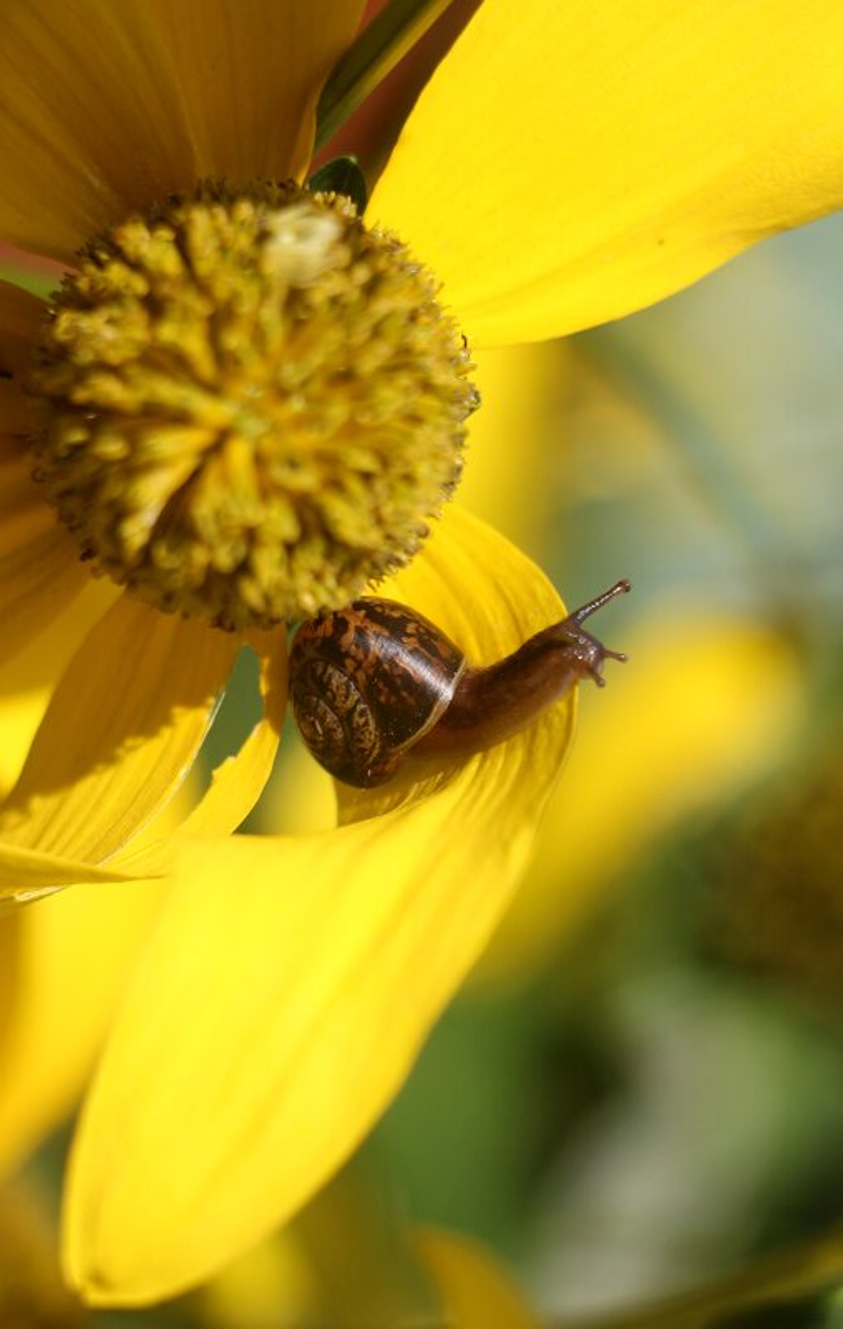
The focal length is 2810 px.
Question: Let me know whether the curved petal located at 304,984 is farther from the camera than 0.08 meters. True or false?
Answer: True

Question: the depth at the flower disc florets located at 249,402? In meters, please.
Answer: About 0.12 meters

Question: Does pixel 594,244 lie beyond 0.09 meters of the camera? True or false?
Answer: True

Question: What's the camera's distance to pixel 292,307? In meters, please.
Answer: About 0.12 meters

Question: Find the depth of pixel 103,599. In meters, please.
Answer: About 0.13 meters

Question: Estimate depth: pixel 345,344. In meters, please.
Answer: About 0.12 meters

